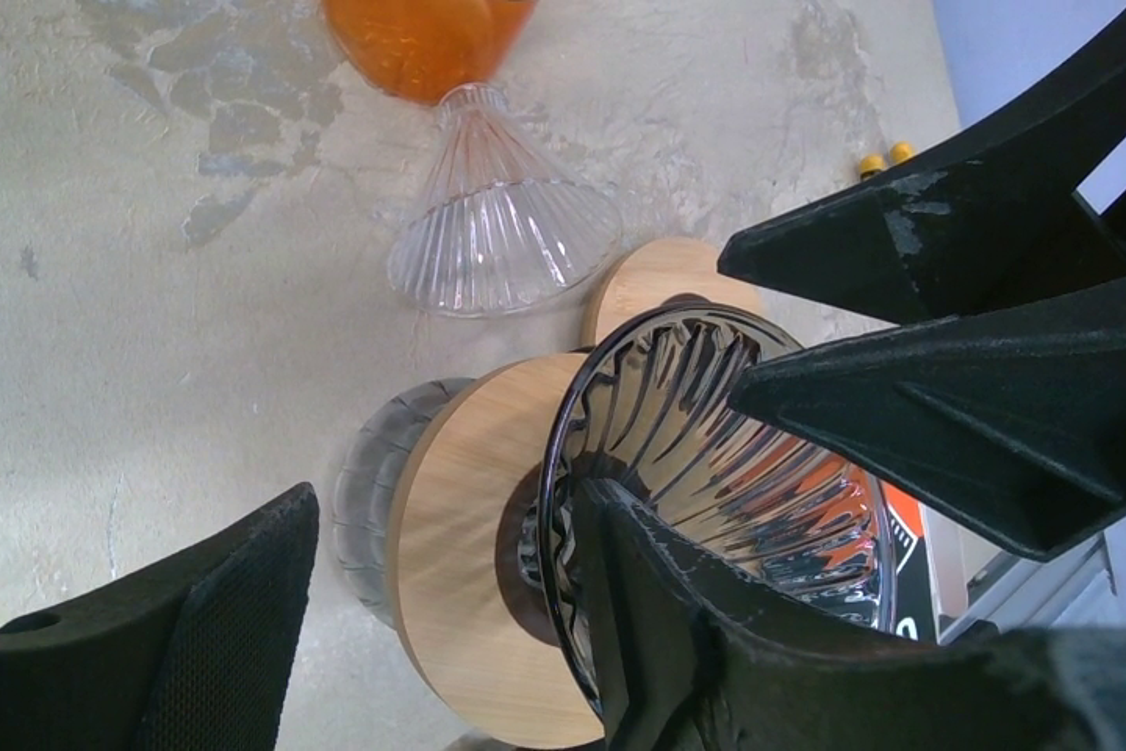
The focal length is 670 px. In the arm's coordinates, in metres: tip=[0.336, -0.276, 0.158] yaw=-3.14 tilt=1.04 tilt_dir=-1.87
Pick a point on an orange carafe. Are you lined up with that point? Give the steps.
Orange carafe: at (426, 46)
Where the gripper would land if lowered vertically: (398, 486)
Offset right in the picture ≈ 0.029 m
Offset up in the picture ≈ 0.176 m
Picture right, in the arm's axes = (cos(yaw), sin(yaw)) = (cos(-3.14), sin(-3.14)) = (-1.000, -0.002)
Picture up, in the arm's axes = (-sin(yaw), cos(yaw)) = (0.002, -1.000)
Move = offset right × picture right + offset up × picture up = 0.029 × (-1.000, -0.002) + 0.176 × (0.002, -1.000) = (-0.029, -0.176) m
Target = tip + move = (0.336, -0.276) + (-0.029, -0.176) = (0.307, -0.452) m
Length of the move = √((-0.029)² + (-0.176)²) = 0.178 m
Lined up (within 0.02 m)? 0.178 ≥ 0.02, so no
